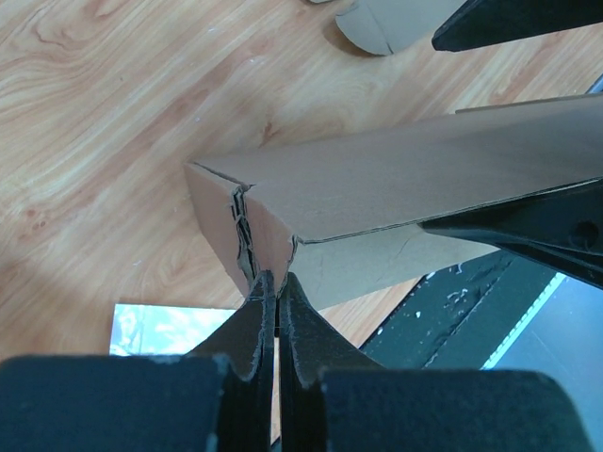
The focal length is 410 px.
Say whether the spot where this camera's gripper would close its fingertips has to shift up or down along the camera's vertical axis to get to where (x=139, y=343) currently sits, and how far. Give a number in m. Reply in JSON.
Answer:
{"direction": "down", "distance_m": 0.075}

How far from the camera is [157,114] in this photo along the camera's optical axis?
0.321 meters

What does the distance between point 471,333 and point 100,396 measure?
446 mm

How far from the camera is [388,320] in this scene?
0.397 metres

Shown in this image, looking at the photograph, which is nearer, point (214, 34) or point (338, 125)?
point (214, 34)

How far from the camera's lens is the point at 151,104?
31.9 cm

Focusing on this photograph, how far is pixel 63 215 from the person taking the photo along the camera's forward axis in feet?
0.985

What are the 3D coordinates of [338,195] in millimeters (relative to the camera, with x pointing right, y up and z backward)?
(12, 10, -136)

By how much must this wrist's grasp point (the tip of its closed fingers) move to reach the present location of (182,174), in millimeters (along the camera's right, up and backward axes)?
(-89, 61, -180)

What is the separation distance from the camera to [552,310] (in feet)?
1.513

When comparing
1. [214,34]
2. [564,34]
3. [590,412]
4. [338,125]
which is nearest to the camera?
[214,34]

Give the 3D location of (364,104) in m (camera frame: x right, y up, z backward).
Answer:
(0.057, 0.112, -0.381)

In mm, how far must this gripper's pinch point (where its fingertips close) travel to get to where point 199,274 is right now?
203

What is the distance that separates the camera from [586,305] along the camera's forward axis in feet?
1.573

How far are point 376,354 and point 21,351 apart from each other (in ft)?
0.987

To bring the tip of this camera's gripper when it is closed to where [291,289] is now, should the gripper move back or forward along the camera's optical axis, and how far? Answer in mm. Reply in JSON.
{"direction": "back", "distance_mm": 29}

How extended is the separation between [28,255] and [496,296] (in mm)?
433

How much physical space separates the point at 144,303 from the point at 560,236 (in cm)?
29.0

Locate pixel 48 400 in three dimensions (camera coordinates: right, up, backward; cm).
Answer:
(-1.9, -1.3, -3.0)

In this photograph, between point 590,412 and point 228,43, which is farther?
point 590,412

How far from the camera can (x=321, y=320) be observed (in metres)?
0.097

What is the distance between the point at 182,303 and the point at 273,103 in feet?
0.615

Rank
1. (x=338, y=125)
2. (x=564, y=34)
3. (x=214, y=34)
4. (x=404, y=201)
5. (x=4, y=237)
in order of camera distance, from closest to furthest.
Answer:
(x=404, y=201) < (x=4, y=237) < (x=214, y=34) < (x=338, y=125) < (x=564, y=34)

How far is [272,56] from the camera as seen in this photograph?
350 millimetres

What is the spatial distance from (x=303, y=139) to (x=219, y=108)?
7.8 centimetres

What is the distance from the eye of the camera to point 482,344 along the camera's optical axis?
427mm
